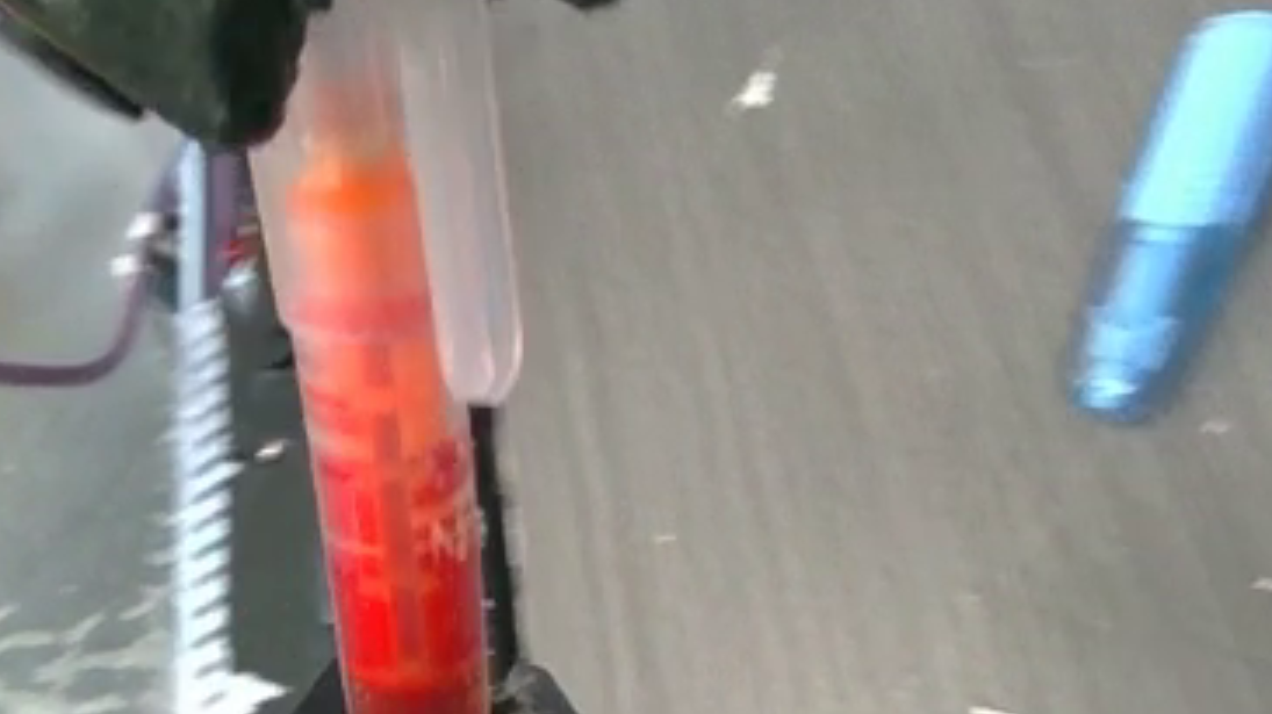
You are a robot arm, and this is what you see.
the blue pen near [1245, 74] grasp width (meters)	0.025
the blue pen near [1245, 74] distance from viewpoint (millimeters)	301
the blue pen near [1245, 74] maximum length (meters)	0.089
